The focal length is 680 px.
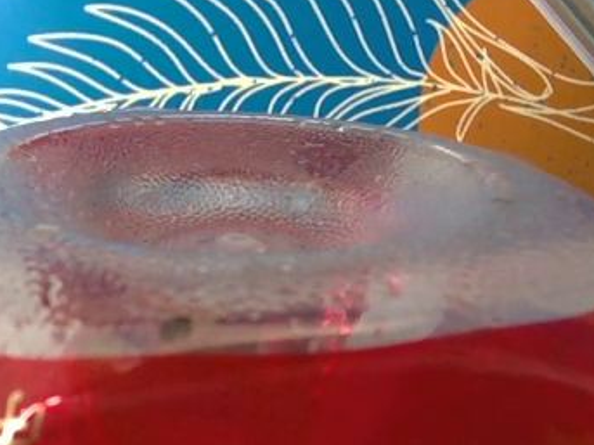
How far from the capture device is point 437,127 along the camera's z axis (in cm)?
32.2

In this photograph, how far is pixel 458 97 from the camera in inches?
12.66

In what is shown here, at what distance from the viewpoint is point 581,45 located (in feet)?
1.069

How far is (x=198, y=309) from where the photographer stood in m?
0.054

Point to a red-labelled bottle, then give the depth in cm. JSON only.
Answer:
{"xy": [243, 430], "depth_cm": 4.9}

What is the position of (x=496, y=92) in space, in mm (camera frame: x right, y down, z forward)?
(91, -60, 325)

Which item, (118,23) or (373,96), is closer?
(118,23)

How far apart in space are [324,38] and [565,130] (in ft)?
0.416

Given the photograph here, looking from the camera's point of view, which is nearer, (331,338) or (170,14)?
(331,338)

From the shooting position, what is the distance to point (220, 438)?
49mm

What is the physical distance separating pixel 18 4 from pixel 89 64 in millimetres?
36

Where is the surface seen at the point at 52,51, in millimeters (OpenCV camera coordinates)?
(-101, -71, 277)

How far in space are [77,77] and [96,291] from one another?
24.8 cm

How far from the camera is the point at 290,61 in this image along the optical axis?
300 millimetres

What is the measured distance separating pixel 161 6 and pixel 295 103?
0.070 m

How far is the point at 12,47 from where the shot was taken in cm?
27.4

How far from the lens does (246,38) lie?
0.965 feet

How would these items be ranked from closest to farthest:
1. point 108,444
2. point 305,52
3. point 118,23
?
point 108,444 < point 118,23 < point 305,52
